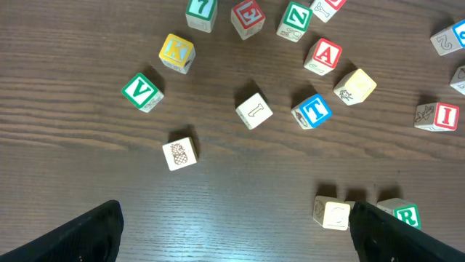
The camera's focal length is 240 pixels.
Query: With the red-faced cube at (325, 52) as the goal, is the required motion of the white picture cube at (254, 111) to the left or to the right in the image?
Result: right
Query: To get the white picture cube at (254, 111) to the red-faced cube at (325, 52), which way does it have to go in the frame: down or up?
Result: up
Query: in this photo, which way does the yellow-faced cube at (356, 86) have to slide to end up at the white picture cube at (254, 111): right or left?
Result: left
